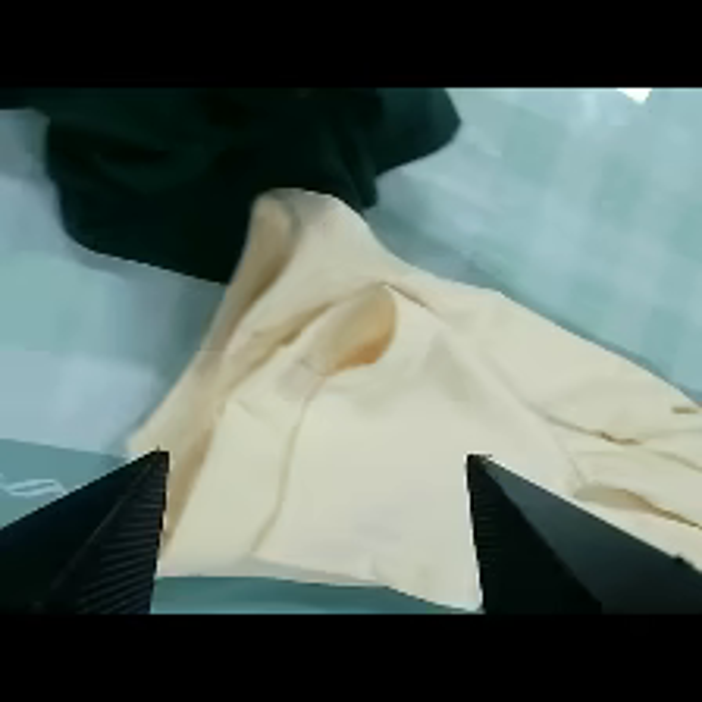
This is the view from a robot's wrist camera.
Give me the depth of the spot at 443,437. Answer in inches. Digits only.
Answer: 16.6
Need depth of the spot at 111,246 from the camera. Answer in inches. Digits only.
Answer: 12.7
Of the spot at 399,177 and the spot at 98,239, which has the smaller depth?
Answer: spot at 98,239
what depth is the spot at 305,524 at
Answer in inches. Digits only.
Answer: 15.0
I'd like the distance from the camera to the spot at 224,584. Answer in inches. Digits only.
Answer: 14.5
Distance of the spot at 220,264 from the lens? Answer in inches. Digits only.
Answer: 13.7
